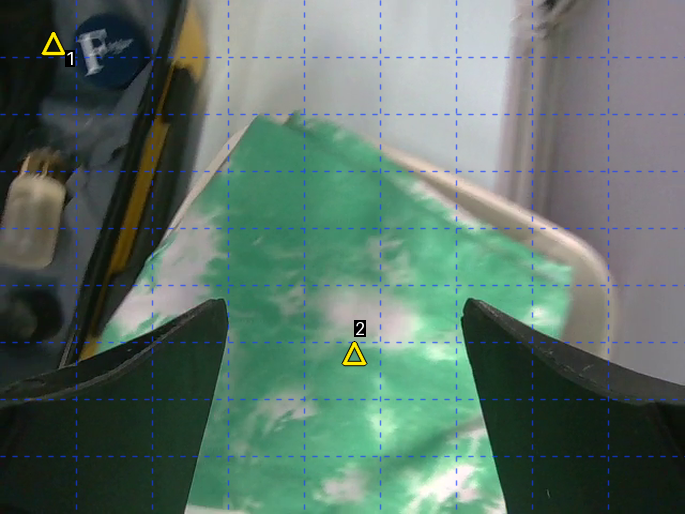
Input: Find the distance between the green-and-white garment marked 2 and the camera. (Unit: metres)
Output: 0.277 meters
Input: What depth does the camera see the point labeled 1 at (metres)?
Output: 0.397 meters
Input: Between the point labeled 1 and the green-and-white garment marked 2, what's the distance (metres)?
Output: 0.405 meters
